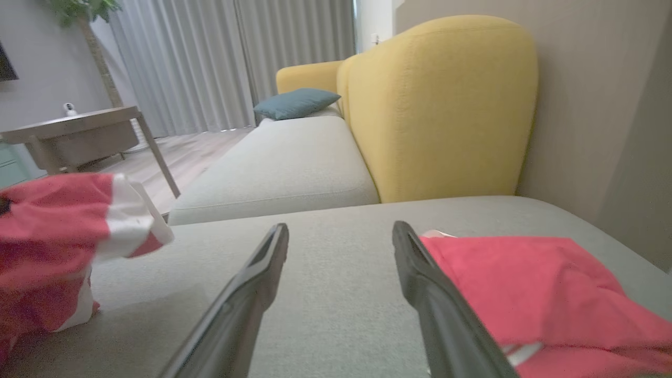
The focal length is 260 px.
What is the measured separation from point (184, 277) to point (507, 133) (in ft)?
2.102

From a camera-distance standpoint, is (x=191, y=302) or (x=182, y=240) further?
(x=182, y=240)

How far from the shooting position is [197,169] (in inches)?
83.37

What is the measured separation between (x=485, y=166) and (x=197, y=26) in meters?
3.941

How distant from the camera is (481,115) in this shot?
0.509 metres

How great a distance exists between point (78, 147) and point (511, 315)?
1321 millimetres

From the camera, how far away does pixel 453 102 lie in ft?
1.636

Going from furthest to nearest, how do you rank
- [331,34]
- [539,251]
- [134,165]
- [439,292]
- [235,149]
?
1. [331,34]
2. [134,165]
3. [235,149]
4. [539,251]
5. [439,292]

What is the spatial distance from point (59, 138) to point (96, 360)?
103.8 centimetres

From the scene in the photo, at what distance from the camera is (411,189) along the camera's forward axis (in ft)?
1.954

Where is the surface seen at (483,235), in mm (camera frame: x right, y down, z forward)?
(209, 37, 365)

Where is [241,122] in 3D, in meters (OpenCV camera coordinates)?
(-1.358, -1.254, 3.692)

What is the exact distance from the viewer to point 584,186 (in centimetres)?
45.7

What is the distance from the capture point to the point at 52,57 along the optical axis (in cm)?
229.1

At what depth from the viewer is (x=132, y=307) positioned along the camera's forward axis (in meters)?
0.298

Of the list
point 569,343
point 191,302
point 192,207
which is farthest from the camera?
point 192,207

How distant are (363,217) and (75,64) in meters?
3.789

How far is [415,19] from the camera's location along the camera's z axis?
48.29 inches

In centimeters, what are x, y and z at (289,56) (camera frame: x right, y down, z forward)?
(-61.1, -199.5, 333.8)

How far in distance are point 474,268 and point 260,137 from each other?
1.120 metres

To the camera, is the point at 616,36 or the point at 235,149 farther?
the point at 235,149

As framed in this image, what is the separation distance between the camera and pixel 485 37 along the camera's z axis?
463 mm
